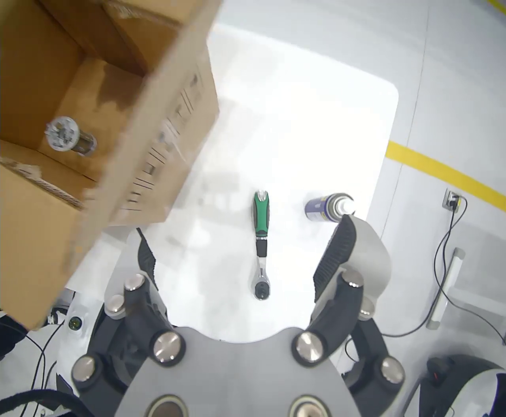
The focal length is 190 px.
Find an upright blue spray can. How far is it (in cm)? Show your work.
Location: (326, 207)
Edge pixels: (326, 196), (333, 222)
Size in the image = √((333 - 326)² + (222 - 196)²) = 27 px
True size ≈ 4.1 cm
Distance from the camera = focal length × true size / size in the image = 190 × 4.1 / 27 = 28.9 cm
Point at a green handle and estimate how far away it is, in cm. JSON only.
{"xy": [261, 215], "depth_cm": 34.1}
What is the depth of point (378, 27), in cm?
109.3
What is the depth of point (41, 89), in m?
0.308
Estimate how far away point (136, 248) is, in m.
0.097
